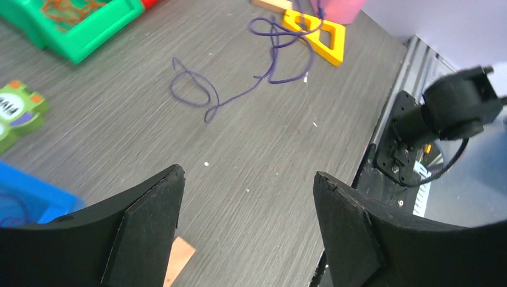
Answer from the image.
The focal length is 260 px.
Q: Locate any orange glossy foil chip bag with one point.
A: No orange glossy foil chip bag in view, so I can't say.
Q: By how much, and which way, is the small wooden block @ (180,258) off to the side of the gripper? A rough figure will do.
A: Left by 0.07 meters
